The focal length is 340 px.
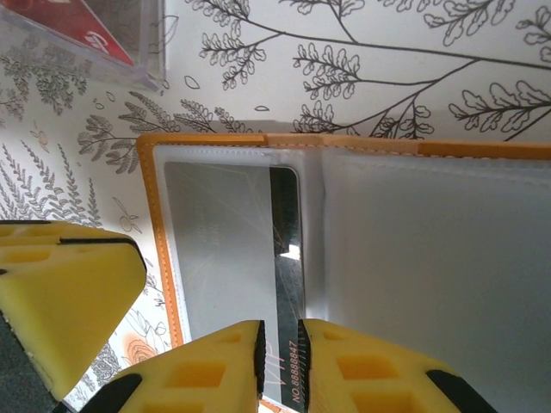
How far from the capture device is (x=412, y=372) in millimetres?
62

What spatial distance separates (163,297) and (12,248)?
7.8 centimetres

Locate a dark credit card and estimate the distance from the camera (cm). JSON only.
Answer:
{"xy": [285, 241], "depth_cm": 9.8}

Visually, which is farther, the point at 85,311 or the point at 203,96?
the point at 203,96

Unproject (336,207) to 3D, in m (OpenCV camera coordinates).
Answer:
(0.015, 0.000, 0.089)

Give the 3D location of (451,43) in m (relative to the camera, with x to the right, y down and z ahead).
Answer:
(0.037, -0.034, 0.070)

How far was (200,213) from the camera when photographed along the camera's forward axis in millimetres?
116

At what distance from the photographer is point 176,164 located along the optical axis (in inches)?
4.56

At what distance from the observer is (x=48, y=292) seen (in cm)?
8.0

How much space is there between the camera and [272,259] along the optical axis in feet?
0.338

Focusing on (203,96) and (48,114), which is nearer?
(203,96)

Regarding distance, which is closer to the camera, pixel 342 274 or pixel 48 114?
pixel 342 274

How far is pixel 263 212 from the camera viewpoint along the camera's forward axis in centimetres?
10.0

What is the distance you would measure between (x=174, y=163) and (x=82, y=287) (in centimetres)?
4.8

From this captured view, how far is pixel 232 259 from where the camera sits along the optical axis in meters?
0.113

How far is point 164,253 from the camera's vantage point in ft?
0.452

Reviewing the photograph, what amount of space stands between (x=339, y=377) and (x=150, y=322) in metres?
0.141

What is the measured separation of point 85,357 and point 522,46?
0.124 meters
